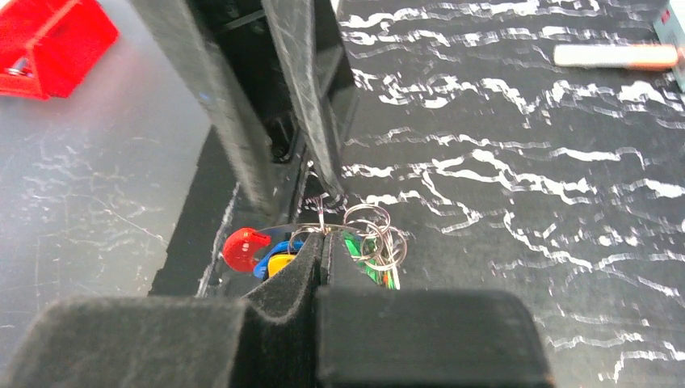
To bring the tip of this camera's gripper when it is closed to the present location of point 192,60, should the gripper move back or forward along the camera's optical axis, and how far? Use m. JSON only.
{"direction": "back", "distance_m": 0.021}

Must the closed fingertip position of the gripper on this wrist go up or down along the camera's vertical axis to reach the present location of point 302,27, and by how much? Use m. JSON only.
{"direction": "up", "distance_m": 0.079}

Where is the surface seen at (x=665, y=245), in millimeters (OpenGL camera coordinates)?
(276, -41, -297)

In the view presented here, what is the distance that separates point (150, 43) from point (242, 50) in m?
0.488

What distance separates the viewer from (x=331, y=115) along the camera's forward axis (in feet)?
0.520

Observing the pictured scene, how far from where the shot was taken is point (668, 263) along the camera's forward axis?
0.289 m

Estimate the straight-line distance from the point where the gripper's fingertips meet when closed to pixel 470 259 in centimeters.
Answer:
20.6

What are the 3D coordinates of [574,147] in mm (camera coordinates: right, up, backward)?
(237, 51, -355)

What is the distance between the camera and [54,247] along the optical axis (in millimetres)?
374

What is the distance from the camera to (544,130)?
0.370 metres

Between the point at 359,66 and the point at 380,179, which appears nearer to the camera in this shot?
the point at 380,179

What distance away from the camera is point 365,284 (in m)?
0.086

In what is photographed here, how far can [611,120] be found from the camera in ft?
1.202

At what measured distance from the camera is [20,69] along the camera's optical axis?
48.0 centimetres

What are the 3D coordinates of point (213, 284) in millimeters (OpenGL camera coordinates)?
(-122, -81, -329)

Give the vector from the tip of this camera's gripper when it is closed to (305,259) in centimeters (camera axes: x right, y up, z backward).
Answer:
(-0.4, -0.1, 4.2)

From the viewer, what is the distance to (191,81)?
0.421 ft

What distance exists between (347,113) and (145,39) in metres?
0.538

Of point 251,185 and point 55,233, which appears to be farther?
point 55,233

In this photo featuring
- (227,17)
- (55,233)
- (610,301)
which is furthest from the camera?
(55,233)

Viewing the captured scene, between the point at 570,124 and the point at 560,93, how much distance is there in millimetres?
46

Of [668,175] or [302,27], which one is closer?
[302,27]

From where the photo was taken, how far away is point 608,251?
0.299m

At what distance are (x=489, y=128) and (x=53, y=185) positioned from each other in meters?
0.515

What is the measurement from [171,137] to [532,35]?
476 millimetres

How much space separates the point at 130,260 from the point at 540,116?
1.503ft

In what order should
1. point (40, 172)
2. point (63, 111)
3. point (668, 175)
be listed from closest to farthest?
1. point (668, 175)
2. point (40, 172)
3. point (63, 111)
